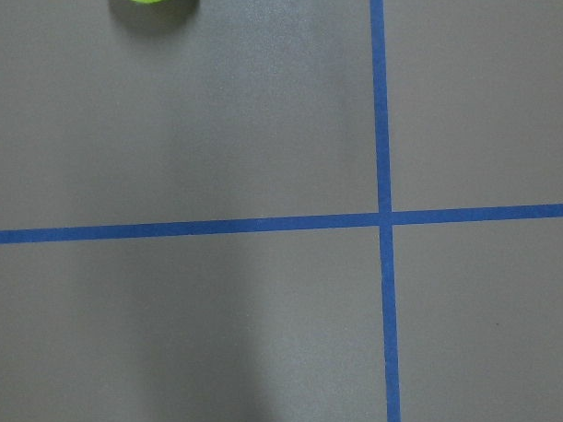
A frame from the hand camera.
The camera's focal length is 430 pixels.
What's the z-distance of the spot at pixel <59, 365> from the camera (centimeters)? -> approximately 32.5 cm
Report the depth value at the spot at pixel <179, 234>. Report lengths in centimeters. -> approximately 32.5 cm
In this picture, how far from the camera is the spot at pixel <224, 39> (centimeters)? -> approximately 32.3 cm
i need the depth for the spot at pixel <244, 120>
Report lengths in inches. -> approximately 12.8 in
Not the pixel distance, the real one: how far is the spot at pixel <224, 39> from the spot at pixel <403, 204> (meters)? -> approximately 0.185 m
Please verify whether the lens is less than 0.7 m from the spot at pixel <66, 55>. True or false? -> true
